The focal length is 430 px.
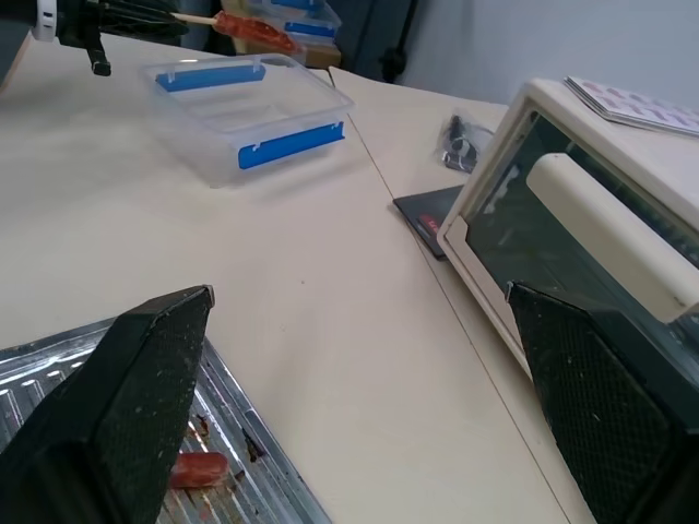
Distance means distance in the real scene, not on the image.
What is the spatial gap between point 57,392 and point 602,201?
27.9 cm

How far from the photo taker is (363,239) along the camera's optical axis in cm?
44.2

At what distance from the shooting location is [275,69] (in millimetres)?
536

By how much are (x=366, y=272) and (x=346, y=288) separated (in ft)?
0.105

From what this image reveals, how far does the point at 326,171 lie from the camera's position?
50.8cm

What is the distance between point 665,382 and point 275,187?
42.7 cm

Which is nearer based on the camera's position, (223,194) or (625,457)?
(625,457)

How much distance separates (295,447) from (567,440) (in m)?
0.225

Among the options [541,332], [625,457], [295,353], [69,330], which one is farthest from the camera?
[295,353]

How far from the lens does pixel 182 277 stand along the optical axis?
334 mm

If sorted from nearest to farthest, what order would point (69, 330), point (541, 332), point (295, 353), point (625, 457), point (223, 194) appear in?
point (625, 457), point (541, 332), point (69, 330), point (295, 353), point (223, 194)

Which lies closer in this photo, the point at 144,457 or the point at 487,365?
the point at 144,457

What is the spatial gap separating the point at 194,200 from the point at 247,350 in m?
0.169

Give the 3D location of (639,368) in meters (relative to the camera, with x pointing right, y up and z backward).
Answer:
(0.044, -0.016, -0.063)

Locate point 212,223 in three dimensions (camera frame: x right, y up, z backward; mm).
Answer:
(-119, 36, -391)

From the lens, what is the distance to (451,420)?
0.321 meters

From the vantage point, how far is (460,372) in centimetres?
35.4

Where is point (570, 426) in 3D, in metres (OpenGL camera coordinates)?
(0.041, -0.030, -0.077)

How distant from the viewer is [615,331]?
7.0 centimetres

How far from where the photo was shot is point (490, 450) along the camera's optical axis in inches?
12.33

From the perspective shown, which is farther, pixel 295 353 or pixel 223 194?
pixel 223 194

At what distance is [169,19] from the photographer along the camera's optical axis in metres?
0.389

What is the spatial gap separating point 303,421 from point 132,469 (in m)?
0.237
